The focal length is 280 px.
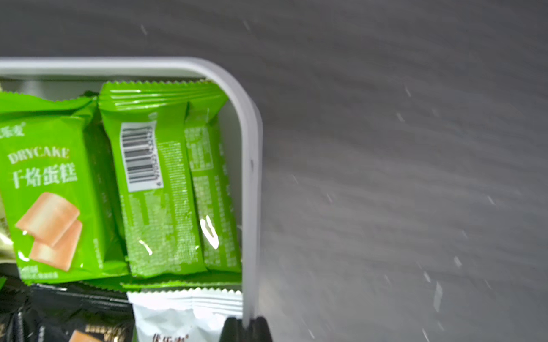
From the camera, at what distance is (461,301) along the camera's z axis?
0.195m

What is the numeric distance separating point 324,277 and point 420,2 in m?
0.158

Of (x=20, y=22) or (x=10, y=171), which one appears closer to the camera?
(x=10, y=171)

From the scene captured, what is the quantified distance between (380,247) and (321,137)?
7.5 centimetres

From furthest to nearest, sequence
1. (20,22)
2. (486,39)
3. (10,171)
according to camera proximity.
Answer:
(486,39), (20,22), (10,171)

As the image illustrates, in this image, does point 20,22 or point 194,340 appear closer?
point 194,340

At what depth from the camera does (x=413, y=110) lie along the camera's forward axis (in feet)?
0.562

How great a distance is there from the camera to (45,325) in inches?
4.61

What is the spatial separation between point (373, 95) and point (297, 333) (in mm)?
145

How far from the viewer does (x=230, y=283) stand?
11.6 cm

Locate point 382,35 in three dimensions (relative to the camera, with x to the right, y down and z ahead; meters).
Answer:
(0.060, -0.071, 0.163)

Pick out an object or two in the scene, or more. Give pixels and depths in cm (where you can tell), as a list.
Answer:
- storage box (252,176)
- cookies (49,195): 10.8 cm

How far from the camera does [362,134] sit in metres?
0.170

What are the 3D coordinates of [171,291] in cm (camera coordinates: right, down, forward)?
(-4.3, 4.6, 11.5)

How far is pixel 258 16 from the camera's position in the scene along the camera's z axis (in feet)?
0.504

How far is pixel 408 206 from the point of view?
0.591 ft

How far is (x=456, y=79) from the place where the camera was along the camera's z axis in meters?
0.171

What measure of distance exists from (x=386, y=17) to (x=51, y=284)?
0.208 m
